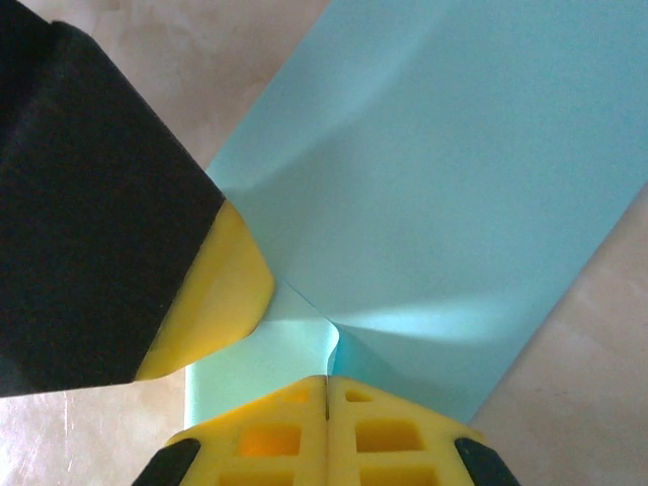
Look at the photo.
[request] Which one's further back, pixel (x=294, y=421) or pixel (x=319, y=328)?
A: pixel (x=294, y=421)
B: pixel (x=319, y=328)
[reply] B: pixel (x=319, y=328)
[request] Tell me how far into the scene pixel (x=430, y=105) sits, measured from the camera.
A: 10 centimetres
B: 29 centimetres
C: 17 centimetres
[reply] A: 10 centimetres
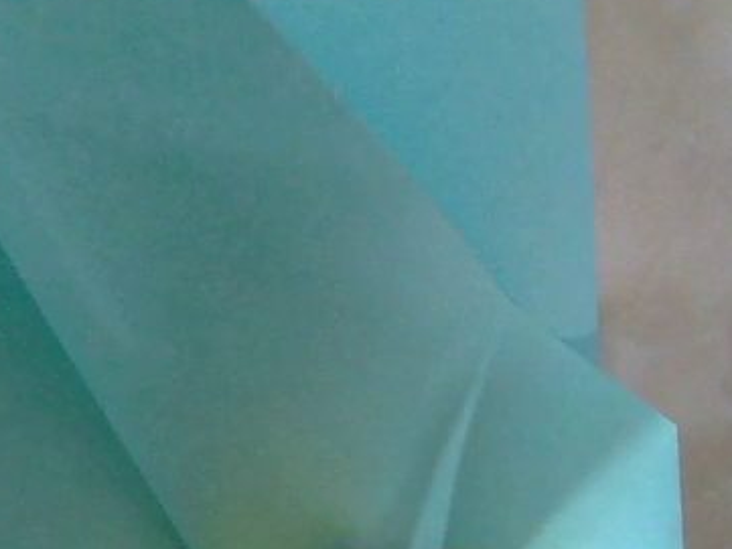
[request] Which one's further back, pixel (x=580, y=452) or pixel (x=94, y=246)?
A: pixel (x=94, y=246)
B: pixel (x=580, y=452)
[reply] B: pixel (x=580, y=452)
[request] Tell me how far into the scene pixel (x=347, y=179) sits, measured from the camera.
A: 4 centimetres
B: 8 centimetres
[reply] B: 8 centimetres
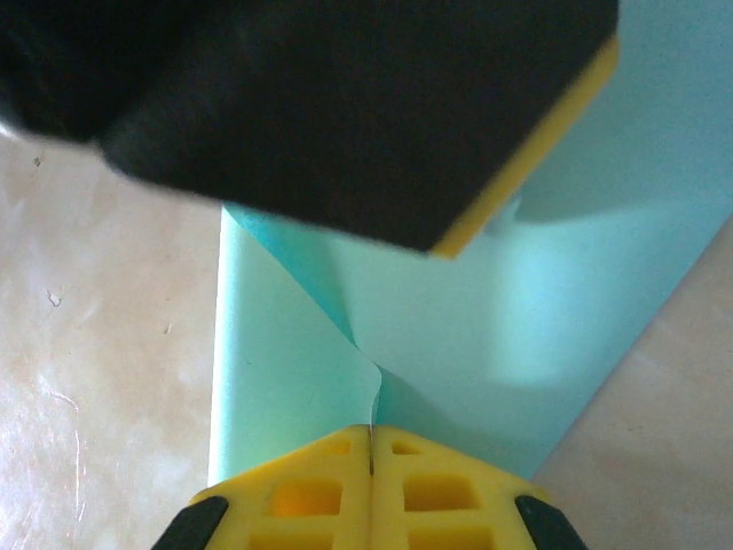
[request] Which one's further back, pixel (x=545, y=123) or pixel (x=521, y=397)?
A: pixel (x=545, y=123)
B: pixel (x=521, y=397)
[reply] B: pixel (x=521, y=397)
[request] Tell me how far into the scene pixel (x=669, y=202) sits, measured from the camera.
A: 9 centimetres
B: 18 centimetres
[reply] A: 9 centimetres
